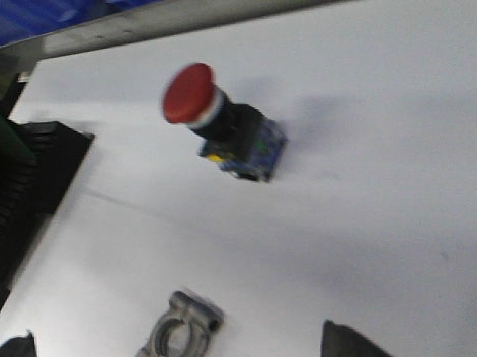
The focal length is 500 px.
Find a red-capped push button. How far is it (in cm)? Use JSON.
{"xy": [188, 95], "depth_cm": 27.7}
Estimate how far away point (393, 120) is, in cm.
27.1
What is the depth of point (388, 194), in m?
0.255
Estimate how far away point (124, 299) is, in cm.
36.3
